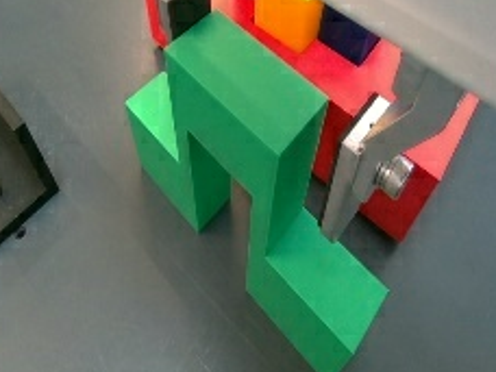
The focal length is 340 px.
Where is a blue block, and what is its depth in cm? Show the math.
Location: (346, 38)
Endpoints: (323, 23), (369, 52)
Size in pixels = sqrt((369 - 323)^2 + (52 - 23)^2) = 54 px
True size: about 3.1 cm
Depth = focal length * true size / size in pixels = 340 * 3.1 / 54 = 19.5 cm
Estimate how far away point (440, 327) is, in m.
0.196
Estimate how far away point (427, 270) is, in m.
0.210
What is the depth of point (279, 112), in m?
0.124
